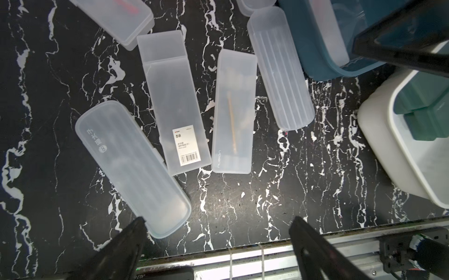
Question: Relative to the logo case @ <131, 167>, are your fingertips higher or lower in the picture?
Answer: lower

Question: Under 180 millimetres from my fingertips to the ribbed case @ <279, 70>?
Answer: no

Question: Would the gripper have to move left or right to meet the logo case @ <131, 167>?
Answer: left

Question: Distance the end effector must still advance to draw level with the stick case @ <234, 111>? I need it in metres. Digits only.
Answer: 0.210

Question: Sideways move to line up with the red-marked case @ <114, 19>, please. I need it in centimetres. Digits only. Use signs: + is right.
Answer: -15.7

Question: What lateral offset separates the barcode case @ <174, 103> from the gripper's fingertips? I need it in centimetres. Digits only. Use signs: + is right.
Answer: -7.1

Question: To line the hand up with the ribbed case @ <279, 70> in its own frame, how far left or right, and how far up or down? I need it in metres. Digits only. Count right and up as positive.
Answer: [0.114, 0.058]

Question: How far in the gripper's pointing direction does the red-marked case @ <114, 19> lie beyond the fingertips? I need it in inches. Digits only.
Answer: 8.7

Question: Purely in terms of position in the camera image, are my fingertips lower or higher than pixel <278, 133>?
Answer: lower

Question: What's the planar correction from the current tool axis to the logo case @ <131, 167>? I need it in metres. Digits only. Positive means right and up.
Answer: [-0.139, -0.065]

